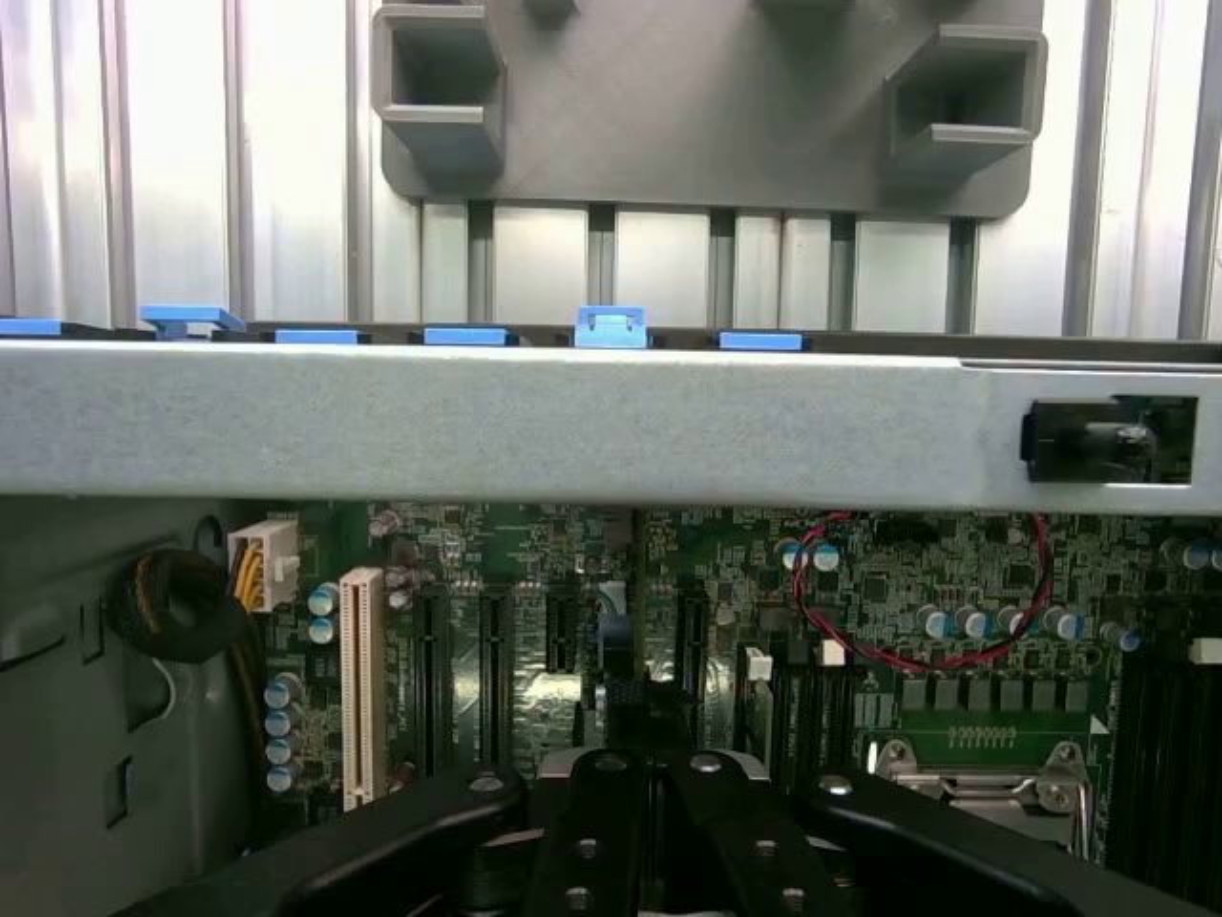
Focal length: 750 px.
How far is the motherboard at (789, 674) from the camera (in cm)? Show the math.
Real span ≈ 27.4 cm
Edge pixels: (266, 652), (1119, 689)
Span in pixels = √((1119 − 266)² + (689 − 652)²) = 854 px
Distance from the camera = focal length × real span / span in pixels = 750 × 27.4 / 854 = 24.1 cm
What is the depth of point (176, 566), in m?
0.190
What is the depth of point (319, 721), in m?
0.239
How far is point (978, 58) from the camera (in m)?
0.204
